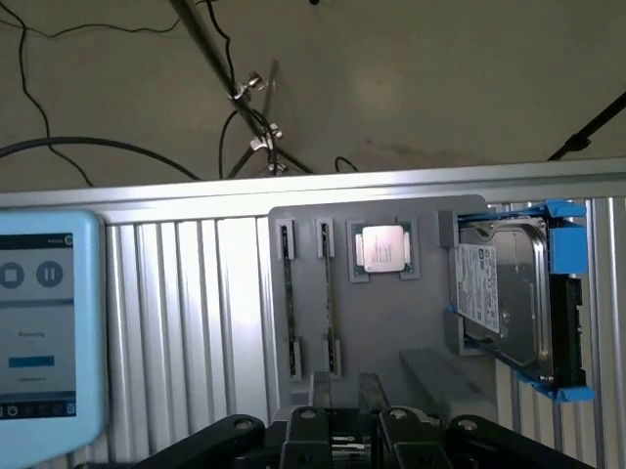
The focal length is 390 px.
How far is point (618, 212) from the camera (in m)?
0.38
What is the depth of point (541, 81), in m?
1.23
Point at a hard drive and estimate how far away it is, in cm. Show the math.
Location: (518, 308)
Edge pixels: (512, 219), (523, 373)
Size in the image = √((523 − 512)² + (373 − 219)²) = 154 px
Actual size ≈ 9.8 cm
Depth = focal length × actual size / size in the image = 390 × 9.8 / 154 = 24.8 cm
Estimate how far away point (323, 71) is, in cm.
121.9
